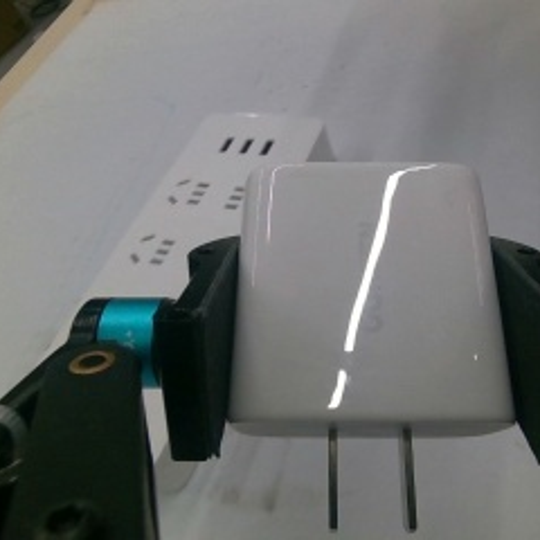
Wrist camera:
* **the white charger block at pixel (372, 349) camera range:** 0.089 m
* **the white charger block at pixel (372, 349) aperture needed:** 0.049 m
